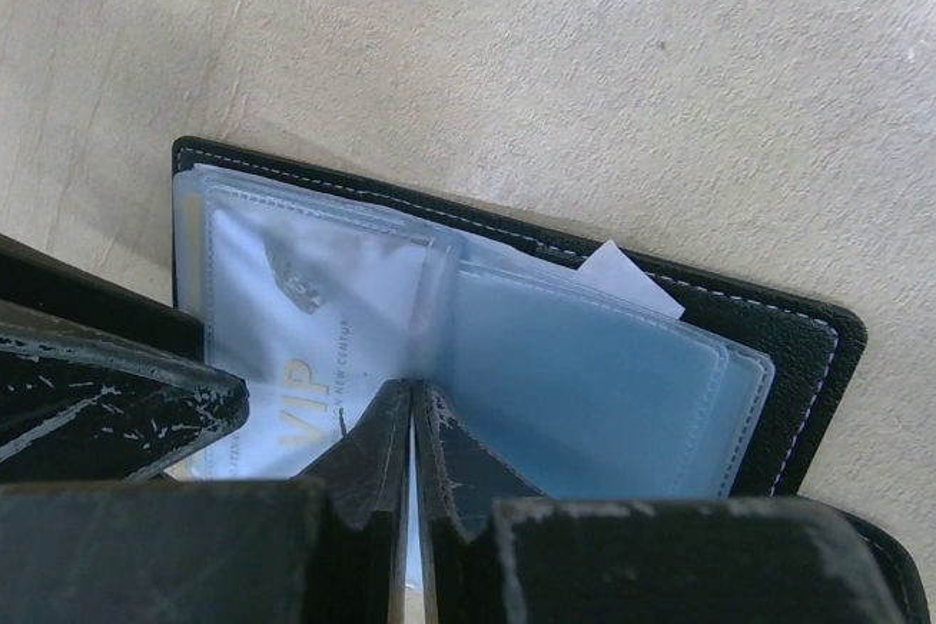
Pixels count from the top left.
| the card holder at 800,329 left/right from fingers | right 7 centimeters |
